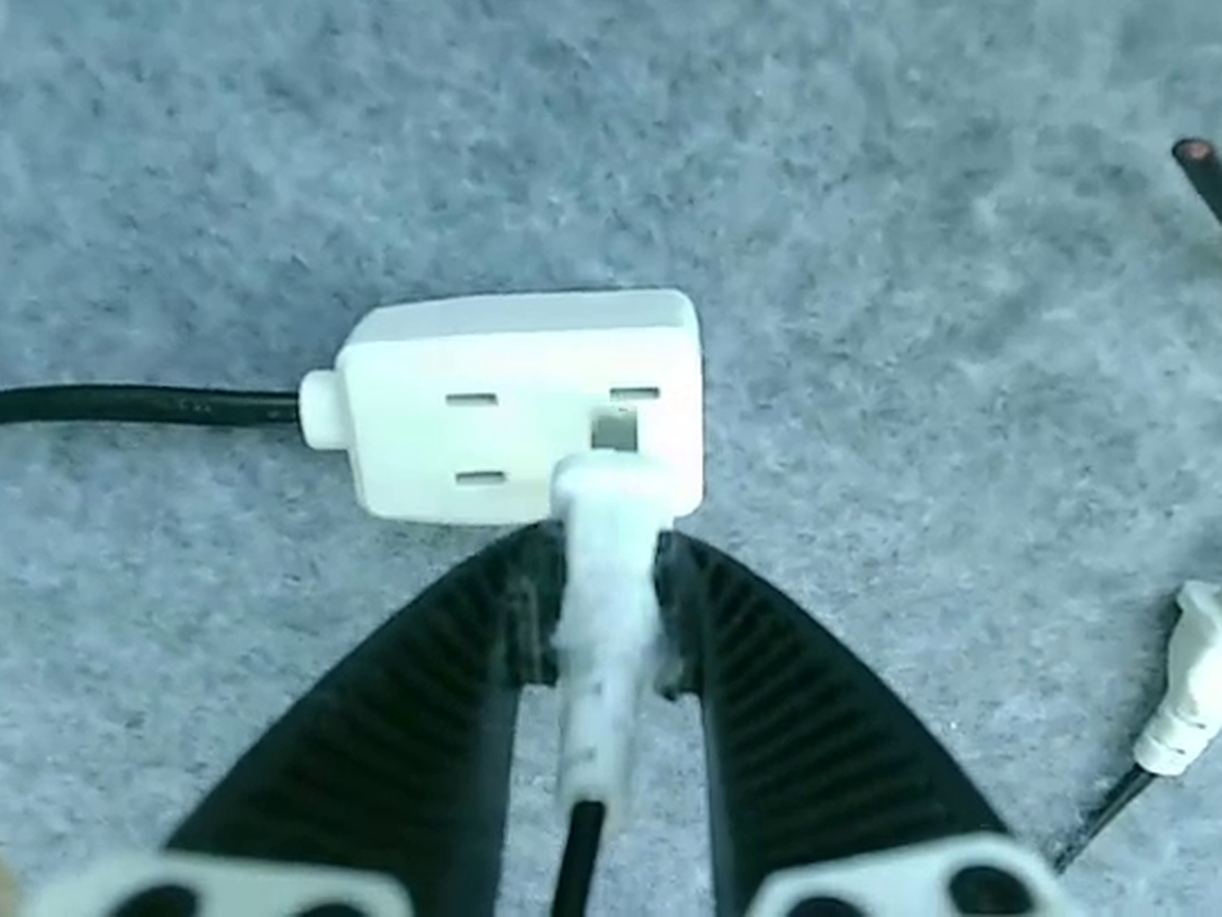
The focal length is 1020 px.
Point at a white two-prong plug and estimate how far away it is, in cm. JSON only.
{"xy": [606, 590], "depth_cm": 11.8}
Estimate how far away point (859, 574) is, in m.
0.175
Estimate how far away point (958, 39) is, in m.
0.134
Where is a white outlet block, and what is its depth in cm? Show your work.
Location: (525, 425)
Endpoints: (299, 407), (701, 407)
Span in the image = 701 - 299 = 402 px
True span: about 5.7 cm
Depth = focal length * true span / span in the image = 1020 * 5.7 / 402 = 14.5 cm
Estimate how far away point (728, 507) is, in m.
0.168
